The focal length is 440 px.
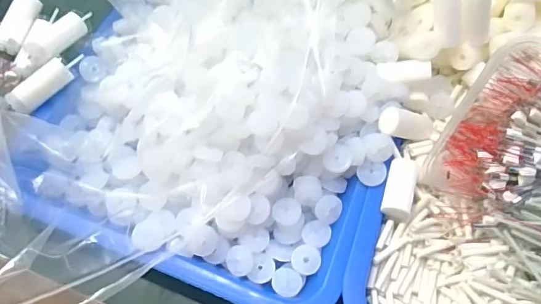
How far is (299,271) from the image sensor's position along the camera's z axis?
309mm

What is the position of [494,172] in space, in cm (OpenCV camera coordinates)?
(14.8, 1.4, 29.3)

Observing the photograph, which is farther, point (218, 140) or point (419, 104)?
point (419, 104)

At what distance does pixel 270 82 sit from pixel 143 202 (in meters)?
0.13

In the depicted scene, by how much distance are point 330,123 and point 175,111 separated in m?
0.11

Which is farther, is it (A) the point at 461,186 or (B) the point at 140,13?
(B) the point at 140,13

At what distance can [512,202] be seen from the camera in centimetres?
29.4

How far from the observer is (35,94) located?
332mm

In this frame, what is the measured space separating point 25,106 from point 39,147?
0.106 feet

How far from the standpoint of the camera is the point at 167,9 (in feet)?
1.21

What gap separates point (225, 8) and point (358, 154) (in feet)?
0.55

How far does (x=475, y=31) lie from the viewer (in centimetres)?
32.8

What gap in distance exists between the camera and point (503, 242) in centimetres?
30.5

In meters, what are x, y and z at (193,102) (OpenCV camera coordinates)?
(-0.057, -0.037, 0.326)

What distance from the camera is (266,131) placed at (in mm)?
307

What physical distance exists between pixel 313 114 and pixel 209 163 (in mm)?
82

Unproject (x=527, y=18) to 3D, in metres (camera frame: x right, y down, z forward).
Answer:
(0.192, -0.100, 0.331)

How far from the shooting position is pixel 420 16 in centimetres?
33.6

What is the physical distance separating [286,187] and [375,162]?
6.9cm

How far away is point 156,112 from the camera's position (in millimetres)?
328
